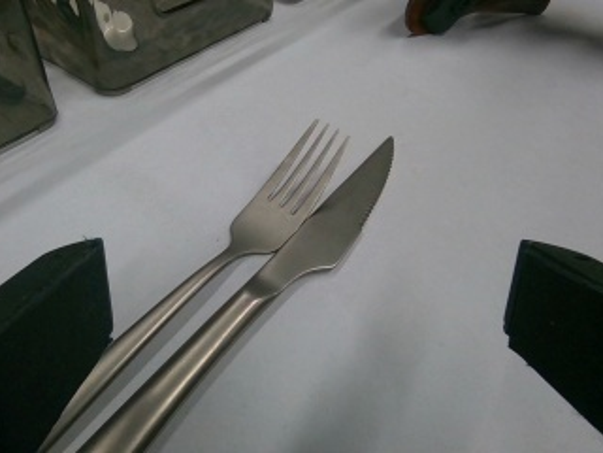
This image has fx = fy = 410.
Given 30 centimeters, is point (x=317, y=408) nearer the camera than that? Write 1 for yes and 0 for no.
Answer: 1
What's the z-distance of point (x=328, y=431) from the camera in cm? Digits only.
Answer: 12.0
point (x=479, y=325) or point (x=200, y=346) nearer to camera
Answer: point (x=200, y=346)
